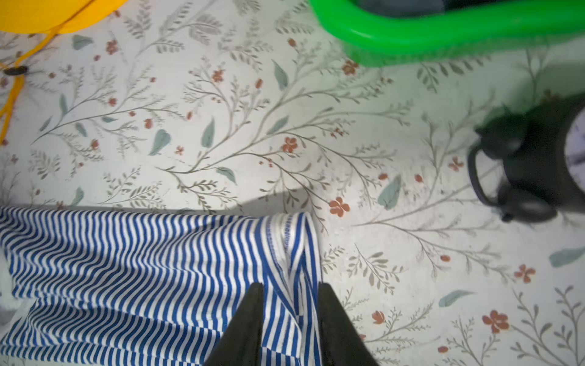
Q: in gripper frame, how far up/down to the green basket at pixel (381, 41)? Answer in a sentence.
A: It's 9.9 cm up in the gripper's frame.
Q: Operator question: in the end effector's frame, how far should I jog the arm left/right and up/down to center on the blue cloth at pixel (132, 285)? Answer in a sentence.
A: Move the gripper 17.1 cm to the left and 11.1 cm down.
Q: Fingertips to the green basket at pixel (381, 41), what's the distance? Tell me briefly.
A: My estimate: 12.9 cm.
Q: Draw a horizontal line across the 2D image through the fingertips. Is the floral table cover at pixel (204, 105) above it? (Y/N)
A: Y.
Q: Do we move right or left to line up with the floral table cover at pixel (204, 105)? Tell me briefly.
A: Should be left.
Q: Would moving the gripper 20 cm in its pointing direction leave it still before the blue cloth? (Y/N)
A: N
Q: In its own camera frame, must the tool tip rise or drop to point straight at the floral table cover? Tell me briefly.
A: Up, in its own frame.
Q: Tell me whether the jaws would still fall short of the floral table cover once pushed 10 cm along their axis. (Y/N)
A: Y
